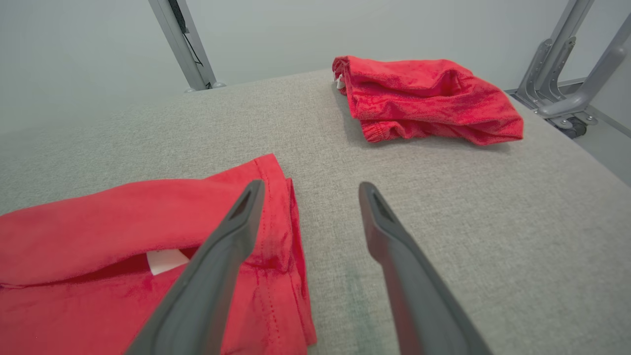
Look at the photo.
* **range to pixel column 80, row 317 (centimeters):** 13.6
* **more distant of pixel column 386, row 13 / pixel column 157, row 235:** pixel column 386, row 13
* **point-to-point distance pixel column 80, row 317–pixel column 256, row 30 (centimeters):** 61.3
